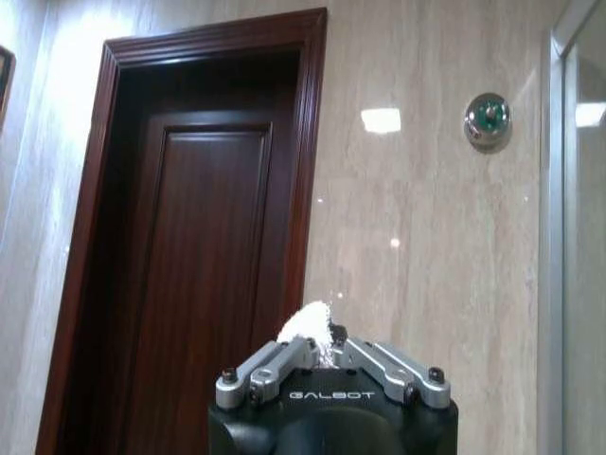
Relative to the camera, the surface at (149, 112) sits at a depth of 44.6 in.
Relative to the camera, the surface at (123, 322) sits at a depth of 42.1 in.
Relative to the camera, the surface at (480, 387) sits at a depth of 24.6 in.
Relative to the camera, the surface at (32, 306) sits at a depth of 42.5 in.
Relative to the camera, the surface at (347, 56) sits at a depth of 32.0 in.
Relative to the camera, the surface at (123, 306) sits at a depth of 42.4 in.
